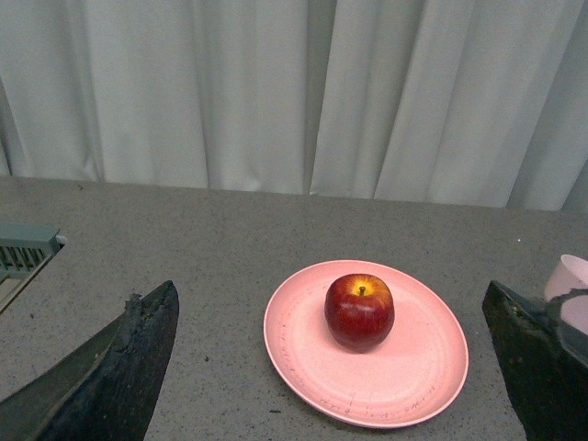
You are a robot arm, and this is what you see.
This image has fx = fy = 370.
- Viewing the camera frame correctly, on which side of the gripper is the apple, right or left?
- Right
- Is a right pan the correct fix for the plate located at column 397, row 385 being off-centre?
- Yes
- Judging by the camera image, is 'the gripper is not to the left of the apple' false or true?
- False
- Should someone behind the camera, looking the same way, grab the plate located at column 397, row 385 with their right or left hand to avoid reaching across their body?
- Right
